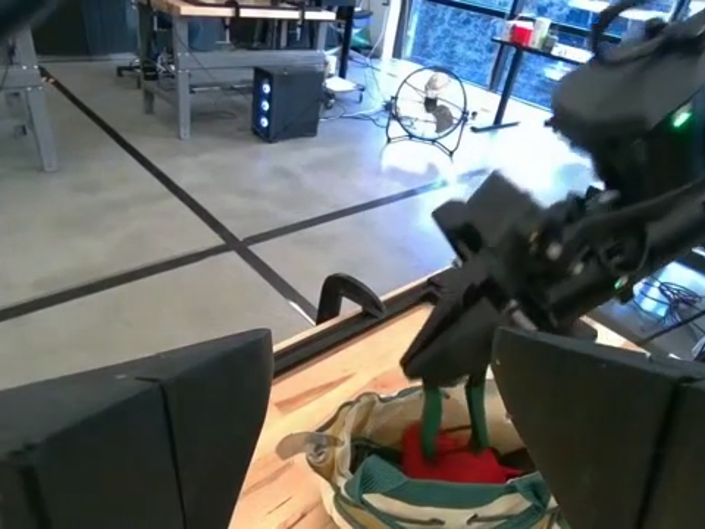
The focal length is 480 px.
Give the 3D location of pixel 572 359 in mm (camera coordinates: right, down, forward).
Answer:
(36, 16, 79)

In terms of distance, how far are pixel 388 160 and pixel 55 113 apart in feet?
7.784

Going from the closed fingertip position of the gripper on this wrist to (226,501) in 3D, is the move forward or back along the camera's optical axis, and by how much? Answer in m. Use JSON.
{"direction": "back", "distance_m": 0.033}

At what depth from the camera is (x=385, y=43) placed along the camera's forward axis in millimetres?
5055

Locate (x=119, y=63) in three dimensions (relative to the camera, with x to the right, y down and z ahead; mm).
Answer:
(-2142, -1844, 4311)

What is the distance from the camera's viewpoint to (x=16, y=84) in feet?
7.698

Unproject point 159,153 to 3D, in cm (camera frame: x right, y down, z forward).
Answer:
(-122.5, -70.3, 298.5)

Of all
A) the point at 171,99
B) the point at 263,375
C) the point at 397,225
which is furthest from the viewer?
the point at 171,99

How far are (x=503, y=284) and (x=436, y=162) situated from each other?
11.293ft

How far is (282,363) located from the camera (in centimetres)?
54.7

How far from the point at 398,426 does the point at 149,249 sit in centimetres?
201.6

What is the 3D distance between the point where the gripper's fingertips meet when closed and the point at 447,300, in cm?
20.5

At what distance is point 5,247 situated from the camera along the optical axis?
1.990m

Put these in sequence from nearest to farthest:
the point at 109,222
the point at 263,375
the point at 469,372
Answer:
1. the point at 263,375
2. the point at 469,372
3. the point at 109,222

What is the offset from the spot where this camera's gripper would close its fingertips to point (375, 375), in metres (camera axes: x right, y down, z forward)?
(0.019, 0.112, 0.458)

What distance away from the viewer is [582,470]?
2.86 inches

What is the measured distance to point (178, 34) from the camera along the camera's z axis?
2908mm

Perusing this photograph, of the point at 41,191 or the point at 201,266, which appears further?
the point at 41,191

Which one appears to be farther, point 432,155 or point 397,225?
point 432,155

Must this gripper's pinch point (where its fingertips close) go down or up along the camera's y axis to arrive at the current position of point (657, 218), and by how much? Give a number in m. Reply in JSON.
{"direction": "up", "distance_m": 0.045}

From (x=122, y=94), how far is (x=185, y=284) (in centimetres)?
259.9

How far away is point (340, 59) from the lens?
14.006 feet

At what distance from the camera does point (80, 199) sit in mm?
2409

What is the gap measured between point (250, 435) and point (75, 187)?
2856mm

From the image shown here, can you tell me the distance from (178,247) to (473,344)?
2.094 metres

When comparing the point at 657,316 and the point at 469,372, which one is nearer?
the point at 469,372

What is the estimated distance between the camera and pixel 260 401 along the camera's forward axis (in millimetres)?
92
